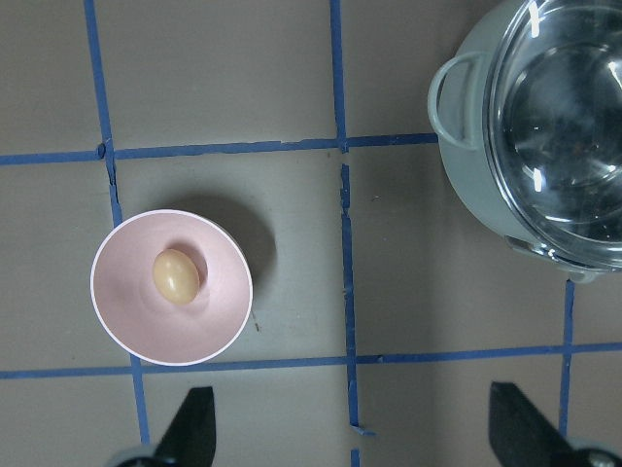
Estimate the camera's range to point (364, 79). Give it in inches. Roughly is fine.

Approximately 18 in.

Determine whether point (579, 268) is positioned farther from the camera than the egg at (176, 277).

Nope.

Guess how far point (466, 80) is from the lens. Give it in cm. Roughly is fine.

Approximately 34 cm.

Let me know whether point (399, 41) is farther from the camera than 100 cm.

Nope.

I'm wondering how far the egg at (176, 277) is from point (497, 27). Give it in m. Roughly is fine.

Approximately 0.35 m.

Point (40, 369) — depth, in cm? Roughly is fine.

Approximately 50 cm.

